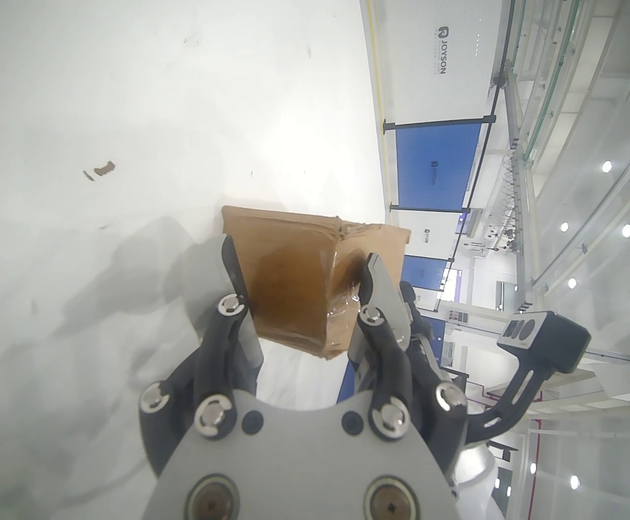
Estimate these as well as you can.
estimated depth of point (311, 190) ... 25.4 cm
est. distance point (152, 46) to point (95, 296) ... 11.4 cm
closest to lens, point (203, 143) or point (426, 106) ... point (203, 143)
